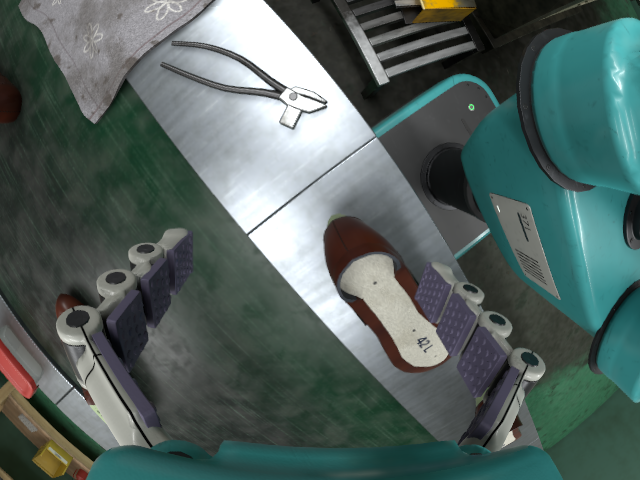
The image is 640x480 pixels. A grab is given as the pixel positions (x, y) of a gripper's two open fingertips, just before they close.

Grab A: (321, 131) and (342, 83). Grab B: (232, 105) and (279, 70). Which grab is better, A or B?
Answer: B

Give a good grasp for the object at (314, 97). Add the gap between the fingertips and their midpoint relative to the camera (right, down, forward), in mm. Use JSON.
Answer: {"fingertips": [[225, 103], [254, 51]], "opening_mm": 72, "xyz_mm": [-94, -191, 319]}

